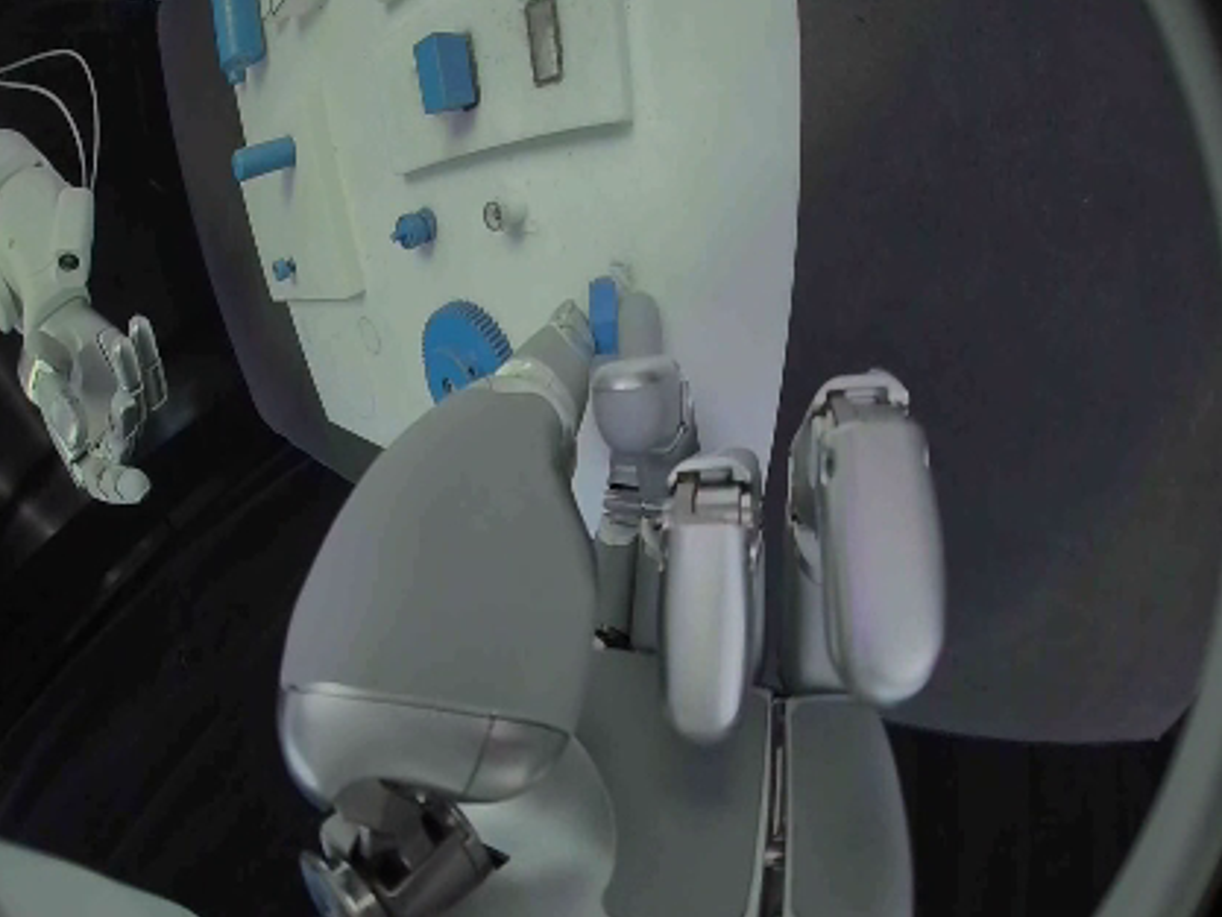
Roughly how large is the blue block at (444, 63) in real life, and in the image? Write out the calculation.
Physical size ≈ 2.4 cm
Edge pixels: (440, 32), (451, 111)
Size in the image = √((451 − 440)² + (111 − 32)²) = 80 px
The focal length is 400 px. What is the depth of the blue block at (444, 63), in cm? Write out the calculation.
Distance from the camera = focal length × physical size ÷ size in the image = 400 × 2.4 ÷ 80 = 12.0 cm
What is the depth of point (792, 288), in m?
0.111
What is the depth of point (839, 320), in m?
0.108
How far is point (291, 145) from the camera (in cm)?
18.4
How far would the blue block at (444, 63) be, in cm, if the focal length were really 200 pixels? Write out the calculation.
Distance from the camera = focal length × physical size ÷ size in the image = 200 × 2.4 ÷ 80 = 6.0 cm
